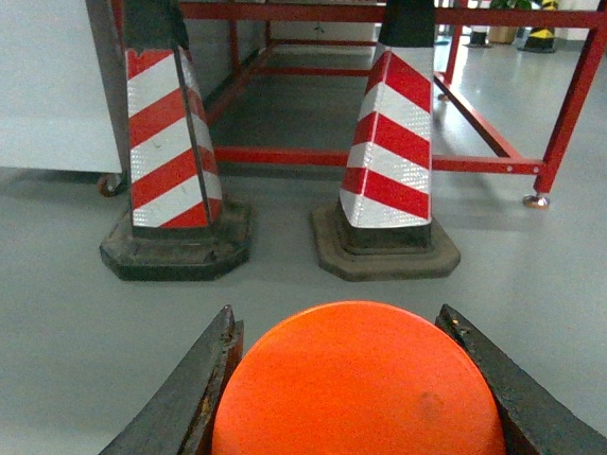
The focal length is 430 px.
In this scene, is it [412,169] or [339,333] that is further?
[412,169]

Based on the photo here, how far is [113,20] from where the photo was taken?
1.17 m

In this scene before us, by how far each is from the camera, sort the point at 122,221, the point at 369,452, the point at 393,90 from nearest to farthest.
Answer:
1. the point at 369,452
2. the point at 393,90
3. the point at 122,221

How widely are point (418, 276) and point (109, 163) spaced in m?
0.97

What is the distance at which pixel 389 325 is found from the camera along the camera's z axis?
69 mm

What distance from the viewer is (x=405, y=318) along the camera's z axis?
0.230ft

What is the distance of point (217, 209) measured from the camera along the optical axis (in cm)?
110.4

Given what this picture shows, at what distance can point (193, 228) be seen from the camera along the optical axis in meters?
1.04

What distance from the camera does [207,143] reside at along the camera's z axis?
41.01 inches

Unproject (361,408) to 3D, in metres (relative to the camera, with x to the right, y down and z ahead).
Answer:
(0.009, 0.028, 0.066)

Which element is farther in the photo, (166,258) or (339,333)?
(166,258)

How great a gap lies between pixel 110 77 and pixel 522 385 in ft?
4.44

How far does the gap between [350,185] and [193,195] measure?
0.39m

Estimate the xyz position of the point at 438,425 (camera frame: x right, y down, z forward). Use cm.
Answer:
(2.2, 3.2, 6.9)

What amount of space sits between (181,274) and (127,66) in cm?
47.3

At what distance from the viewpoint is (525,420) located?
65 mm

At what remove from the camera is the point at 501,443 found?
0.07 m

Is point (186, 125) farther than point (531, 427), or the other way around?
point (186, 125)

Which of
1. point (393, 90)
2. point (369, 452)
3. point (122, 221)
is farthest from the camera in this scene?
point (122, 221)

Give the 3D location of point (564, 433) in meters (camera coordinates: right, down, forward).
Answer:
(0.039, 0.031, 0.063)

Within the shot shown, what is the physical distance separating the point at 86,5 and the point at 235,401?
128.6 centimetres

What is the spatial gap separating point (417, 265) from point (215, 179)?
0.55 m

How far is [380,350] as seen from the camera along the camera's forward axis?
0.07 m
